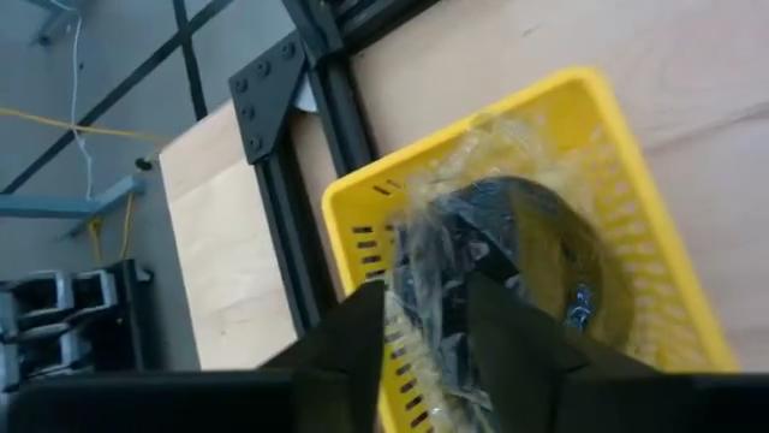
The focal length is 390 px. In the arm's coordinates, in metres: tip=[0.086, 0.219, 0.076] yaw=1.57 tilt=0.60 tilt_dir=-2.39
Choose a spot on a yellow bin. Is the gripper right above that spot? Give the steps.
Yellow bin: at (677, 343)
Spot straight below the gripper: (456, 280)
Error right in the picture ~ 0.068 m
Error up in the picture ~ -0.020 m
Picture right, in the arm's axes = (cos(yaw), sin(yaw)) = (cos(1.57), sin(1.57)) = (0.001, 1.000)
Picture up, in the arm's axes = (-sin(yaw), cos(yaw)) = (-1.000, 0.001)
Move = error right * picture right + error up * picture up = 0.068 * (0.001, 1.000) + (-0.020) * (-1.000, 0.001) = (0.020, 0.068) m
Goal = tip + move = (0.086, 0.219) + (0.020, 0.068) = (0.106, 0.287) m
Distance to move = sqrt(0.020**2 + 0.068**2) = 0.071 m
Lined up (within 0.02 m)? 0.071 >= 0.02, so no
